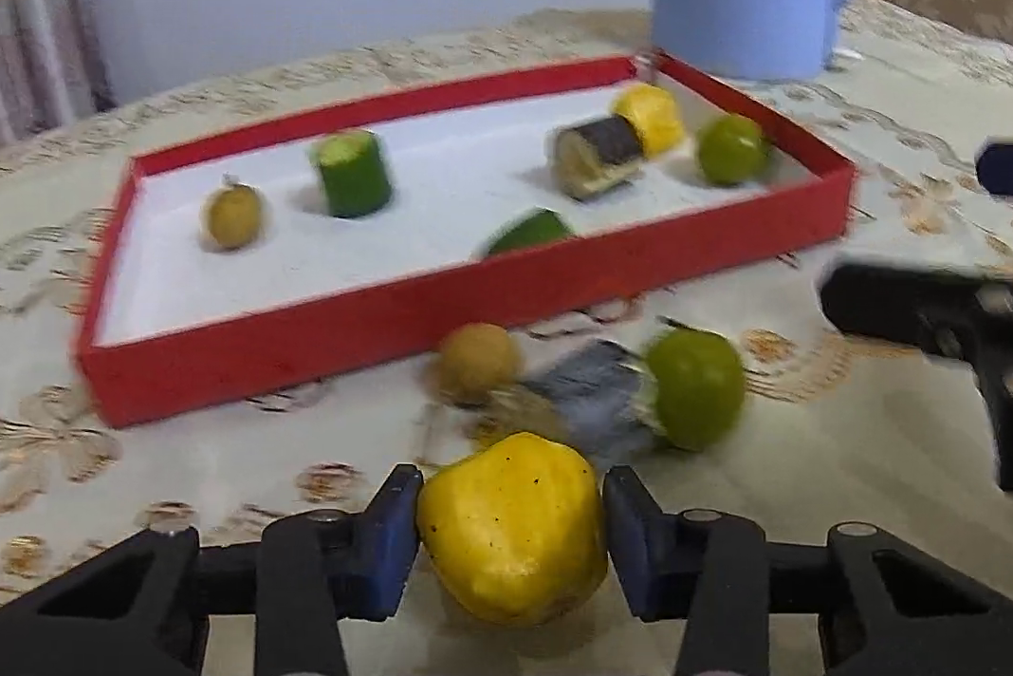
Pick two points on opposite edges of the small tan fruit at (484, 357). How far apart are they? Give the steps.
Real span ≈ 3.1 cm
Edge pixels: (435, 393), (512, 337)
Span in pixels = sqrt((512 - 435)^2 + (393 - 337)^2) = 95 px
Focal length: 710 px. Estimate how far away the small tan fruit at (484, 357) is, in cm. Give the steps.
Distance from the camera = focal length * real span / span in pixels = 710 * 3.1 / 95 = 23.2 cm
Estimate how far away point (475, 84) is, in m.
0.398
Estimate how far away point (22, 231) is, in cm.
36.2
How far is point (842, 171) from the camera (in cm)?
27.5
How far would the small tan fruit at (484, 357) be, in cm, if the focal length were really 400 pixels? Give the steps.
Distance from the camera = focal length * real span / span in pixels = 400 * 3.1 / 95 = 13.1 cm
